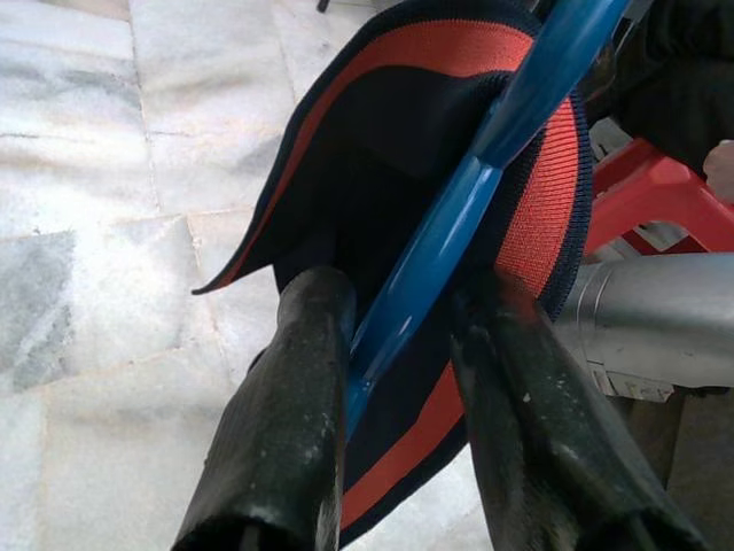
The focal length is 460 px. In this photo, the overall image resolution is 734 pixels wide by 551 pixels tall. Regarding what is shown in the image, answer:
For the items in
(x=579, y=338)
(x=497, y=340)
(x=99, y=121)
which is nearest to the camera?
(x=497, y=340)

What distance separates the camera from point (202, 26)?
3.399 feet

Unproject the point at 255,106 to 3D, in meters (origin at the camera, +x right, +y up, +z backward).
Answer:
(-0.246, 0.374, -0.993)

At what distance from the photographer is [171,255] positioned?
2.625 ft

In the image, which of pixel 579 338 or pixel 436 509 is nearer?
pixel 579 338

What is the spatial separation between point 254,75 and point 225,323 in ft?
1.933

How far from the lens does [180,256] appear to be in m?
0.805

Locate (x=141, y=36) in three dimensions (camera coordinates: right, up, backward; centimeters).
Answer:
(-48.4, 51.7, -96.8)

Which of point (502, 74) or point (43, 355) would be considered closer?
point (502, 74)

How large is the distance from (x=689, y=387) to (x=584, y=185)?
0.257 m

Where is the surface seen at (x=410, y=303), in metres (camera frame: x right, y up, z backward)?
(0.008, -0.005, -0.091)

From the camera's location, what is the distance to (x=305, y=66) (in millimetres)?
1097

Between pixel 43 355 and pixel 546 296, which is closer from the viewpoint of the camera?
pixel 546 296

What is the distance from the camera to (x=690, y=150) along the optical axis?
0.687 meters

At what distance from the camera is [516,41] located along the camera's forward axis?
8.7 cm

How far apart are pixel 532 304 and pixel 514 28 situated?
0.053 metres

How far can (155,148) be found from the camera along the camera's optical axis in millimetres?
873

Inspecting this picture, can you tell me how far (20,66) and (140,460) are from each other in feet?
2.499

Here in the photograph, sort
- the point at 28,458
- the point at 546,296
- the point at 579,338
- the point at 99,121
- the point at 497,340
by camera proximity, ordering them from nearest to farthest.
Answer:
1. the point at 497,340
2. the point at 546,296
3. the point at 579,338
4. the point at 28,458
5. the point at 99,121

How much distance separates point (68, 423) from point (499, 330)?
758 mm

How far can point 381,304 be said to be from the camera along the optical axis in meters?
0.094

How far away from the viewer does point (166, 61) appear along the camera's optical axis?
0.963 m

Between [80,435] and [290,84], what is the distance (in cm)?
82.1
